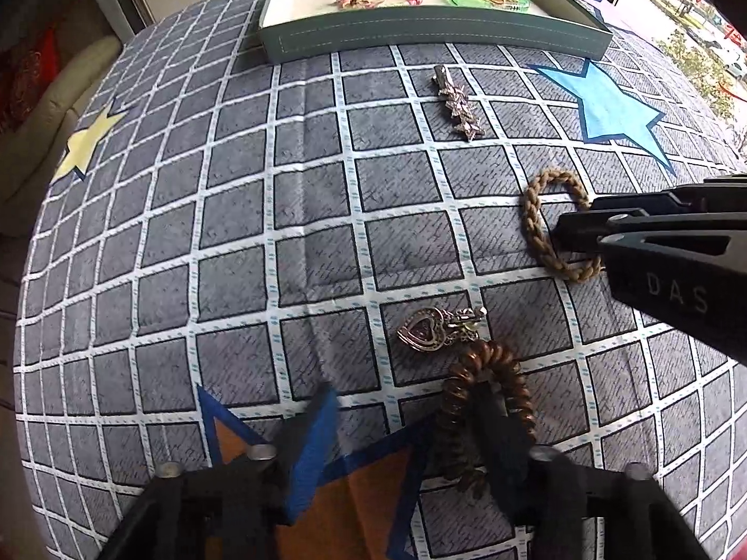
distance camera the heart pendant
0.129 m.
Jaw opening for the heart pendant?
Roughly 0.016 m.
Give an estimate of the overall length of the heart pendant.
Roughly 0.032 m at its longest.
